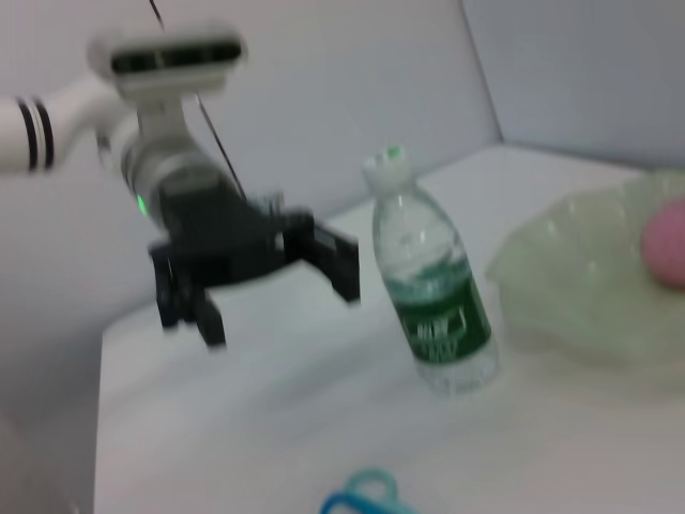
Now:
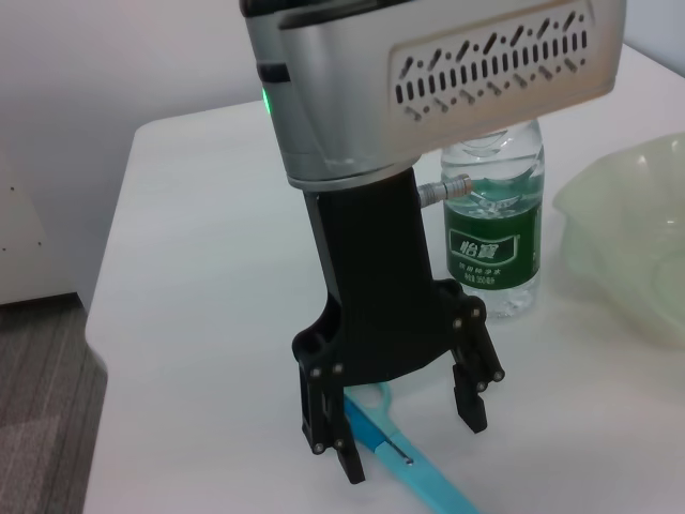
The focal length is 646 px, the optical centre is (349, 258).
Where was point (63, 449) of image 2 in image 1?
out of view
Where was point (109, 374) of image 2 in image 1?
out of view
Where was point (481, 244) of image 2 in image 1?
[432, 322]
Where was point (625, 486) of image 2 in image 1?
[620, 493]
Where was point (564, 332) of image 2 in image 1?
[531, 382]
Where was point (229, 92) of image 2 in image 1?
hidden
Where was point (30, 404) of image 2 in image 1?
out of view
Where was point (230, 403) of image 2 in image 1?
out of view
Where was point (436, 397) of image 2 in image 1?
[436, 472]
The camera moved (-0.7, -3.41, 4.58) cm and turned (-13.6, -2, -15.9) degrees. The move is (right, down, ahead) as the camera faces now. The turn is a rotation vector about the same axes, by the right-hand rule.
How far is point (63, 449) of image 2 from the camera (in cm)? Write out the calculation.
Match in image 1: out of view, so can't triangulate
Depth ≈ 144.9 cm
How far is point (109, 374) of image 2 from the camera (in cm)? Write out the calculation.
Match in image 1: out of view, so can't triangulate
Depth ≈ 43.3 cm
